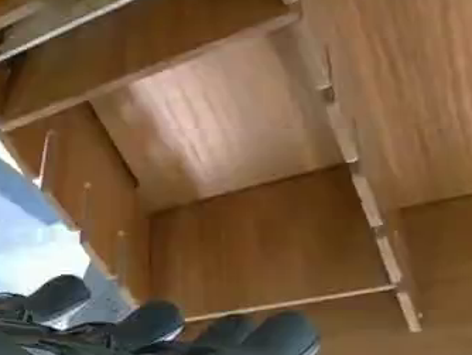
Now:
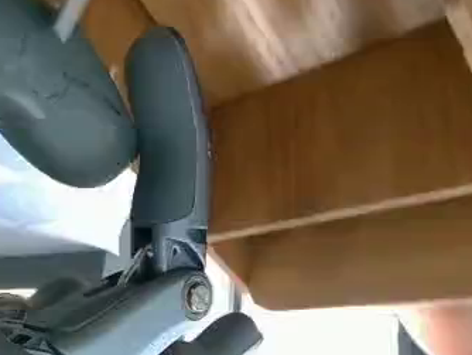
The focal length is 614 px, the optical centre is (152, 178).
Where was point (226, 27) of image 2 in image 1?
[165, 154]
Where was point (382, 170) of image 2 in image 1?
[295, 270]
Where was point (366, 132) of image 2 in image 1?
[281, 238]
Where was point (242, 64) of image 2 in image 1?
[179, 182]
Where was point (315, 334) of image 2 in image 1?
out of view
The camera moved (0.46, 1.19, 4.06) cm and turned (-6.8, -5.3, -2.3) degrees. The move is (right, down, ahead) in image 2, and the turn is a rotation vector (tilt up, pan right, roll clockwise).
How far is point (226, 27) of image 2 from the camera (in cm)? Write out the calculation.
Same point in image 1: (165, 154)
Lens distortion: small
Without the rotation = (165, 154) rotated by (6.8, 5.3, 2.3) degrees = (225, 82)
Shift in y = 82 - 27 = 55 px
Pixels from centre = 82 - 178 = -96 px
Depth = (focal length * move down - pixels from centre * move ahead) / shift = (614 * 1.19 - (-96) * 4.06) / 55 = (730.66 - (-389.76)) / 55 = 1120.42 / 55 = 20.4 cm
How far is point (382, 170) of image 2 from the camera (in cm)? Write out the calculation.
Same point in image 1: (295, 270)
Lens distortion: small
Without the rotation = (295, 270) rotated by (6.8, 5.3, 2.3) degrees = (352, 205)
Shift in y = 205 - 170 = 35 px
Pixels from centre = 205 - 178 = 27 px
Depth = (focal length * move down - pixels from centre * move ahead) / shift = (614 * 1.19 - 27 * 4.06) / 35 = (730.66 - 109.62) / 35 = 621.04 / 35 = 17.7 cm
